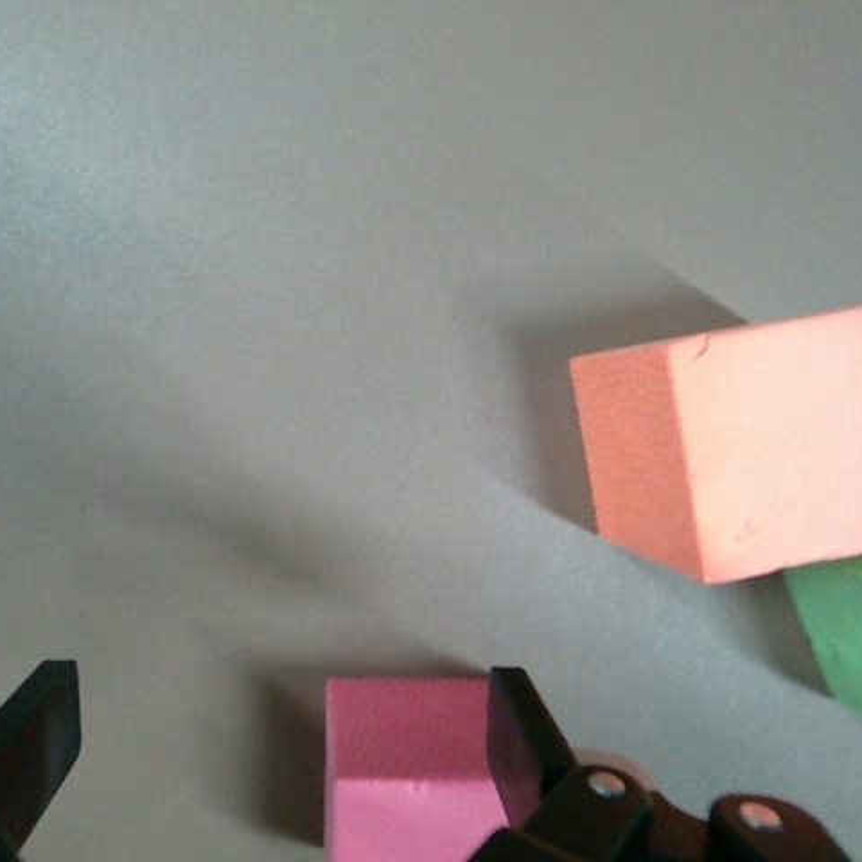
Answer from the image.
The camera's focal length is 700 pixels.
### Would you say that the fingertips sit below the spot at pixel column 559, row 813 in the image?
No.

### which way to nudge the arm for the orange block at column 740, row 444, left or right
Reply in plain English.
Relative to my fingers, the orange block at column 740, row 444 is on my right.

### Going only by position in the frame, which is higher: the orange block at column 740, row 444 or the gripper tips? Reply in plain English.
The orange block at column 740, row 444 is higher in the frame.

